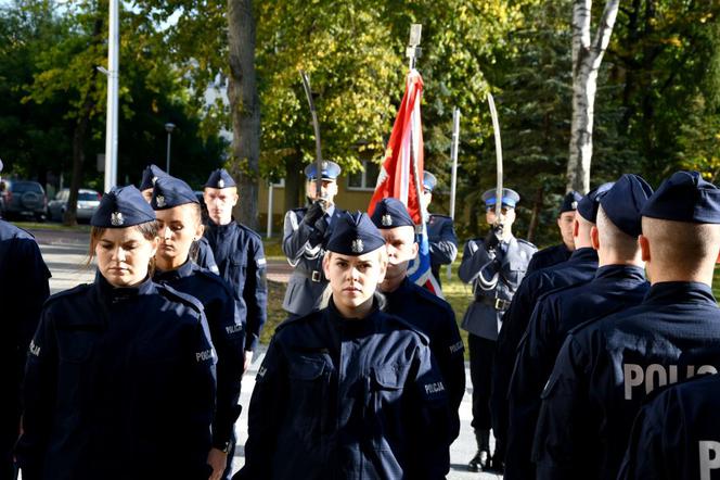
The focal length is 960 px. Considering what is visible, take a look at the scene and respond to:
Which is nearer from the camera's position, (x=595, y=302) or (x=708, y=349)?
(x=708, y=349)

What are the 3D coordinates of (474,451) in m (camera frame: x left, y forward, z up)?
(-0.91, 7.70, -1.69)

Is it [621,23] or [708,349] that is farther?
[621,23]

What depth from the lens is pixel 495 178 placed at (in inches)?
1339

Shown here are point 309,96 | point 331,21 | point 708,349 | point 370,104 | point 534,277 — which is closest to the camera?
point 708,349

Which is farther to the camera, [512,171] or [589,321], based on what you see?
[512,171]

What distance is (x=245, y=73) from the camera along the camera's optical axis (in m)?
16.1

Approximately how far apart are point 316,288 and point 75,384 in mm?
5241

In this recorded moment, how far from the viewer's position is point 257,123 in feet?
53.9

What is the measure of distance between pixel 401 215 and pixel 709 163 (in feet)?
90.7

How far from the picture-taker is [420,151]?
8164 mm

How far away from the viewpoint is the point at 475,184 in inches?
1435

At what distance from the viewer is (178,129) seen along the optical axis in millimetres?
53312

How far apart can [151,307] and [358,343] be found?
89 centimetres

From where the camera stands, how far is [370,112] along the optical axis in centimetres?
2416

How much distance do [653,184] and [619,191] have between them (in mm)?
30063

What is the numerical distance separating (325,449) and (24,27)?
57.8 meters

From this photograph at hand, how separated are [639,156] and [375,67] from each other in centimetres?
1282

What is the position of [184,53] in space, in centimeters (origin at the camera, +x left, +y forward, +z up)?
(352, 1934, 374)

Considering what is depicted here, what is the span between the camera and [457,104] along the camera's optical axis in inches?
1235

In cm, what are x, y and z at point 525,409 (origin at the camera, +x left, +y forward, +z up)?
(-69, 400, -70)

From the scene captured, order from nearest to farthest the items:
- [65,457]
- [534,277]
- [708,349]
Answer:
[708,349]
[65,457]
[534,277]

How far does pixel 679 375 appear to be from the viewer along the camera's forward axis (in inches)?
119
